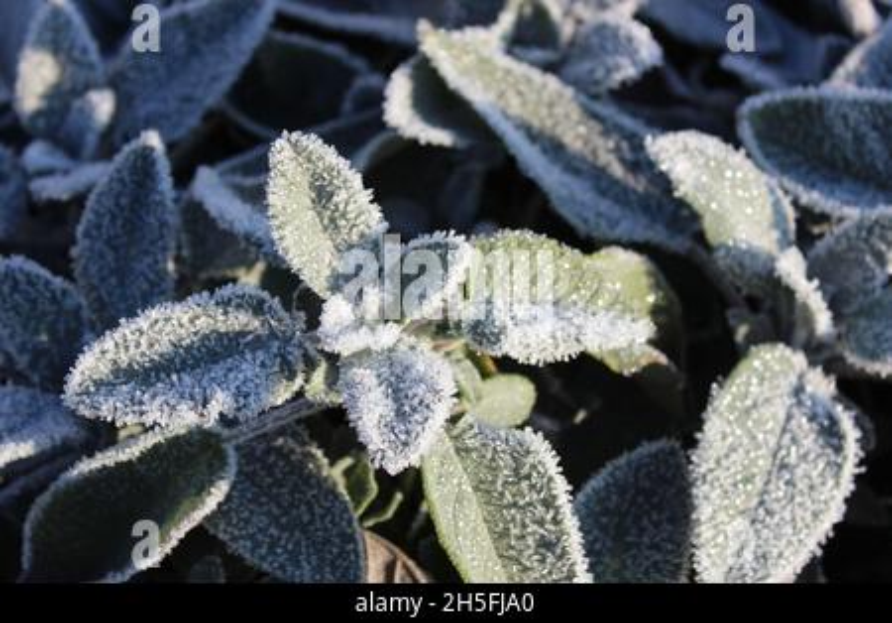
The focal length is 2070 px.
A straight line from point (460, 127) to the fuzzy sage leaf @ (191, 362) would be 9.8 centimetres long.
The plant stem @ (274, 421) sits 38.3 centimetres from the camera.
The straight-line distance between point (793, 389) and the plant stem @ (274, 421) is 9.8 centimetres.
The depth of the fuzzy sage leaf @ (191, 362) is 36.0 centimetres.
